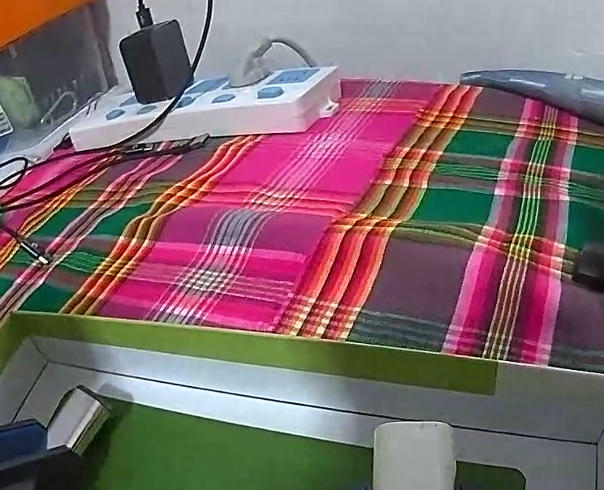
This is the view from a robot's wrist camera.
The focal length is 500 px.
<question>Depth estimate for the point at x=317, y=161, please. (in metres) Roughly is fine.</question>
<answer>around 0.31 m</answer>
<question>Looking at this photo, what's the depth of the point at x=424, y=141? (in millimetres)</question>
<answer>around 305 mm</answer>
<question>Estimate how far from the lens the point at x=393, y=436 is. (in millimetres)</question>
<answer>around 112 mm</answer>
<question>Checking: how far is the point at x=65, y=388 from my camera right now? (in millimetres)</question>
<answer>around 199 mm</answer>
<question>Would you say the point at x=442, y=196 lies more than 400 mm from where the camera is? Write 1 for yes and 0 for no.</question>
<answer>0</answer>
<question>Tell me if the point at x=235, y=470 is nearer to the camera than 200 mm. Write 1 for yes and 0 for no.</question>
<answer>1</answer>
